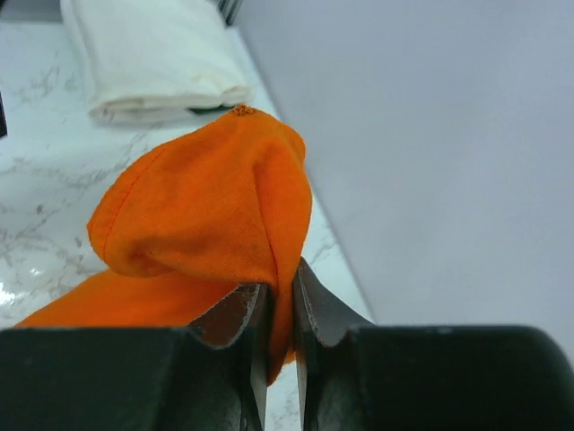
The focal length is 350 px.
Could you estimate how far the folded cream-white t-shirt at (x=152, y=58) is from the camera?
About 51.0 cm
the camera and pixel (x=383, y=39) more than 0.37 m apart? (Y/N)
Y
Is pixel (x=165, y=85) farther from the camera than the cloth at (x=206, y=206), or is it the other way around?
Pixel (x=165, y=85)
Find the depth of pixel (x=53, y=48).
About 52.2 cm
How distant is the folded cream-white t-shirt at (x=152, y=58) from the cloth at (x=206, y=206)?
About 47.3 cm
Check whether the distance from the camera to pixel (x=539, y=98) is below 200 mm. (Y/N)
N
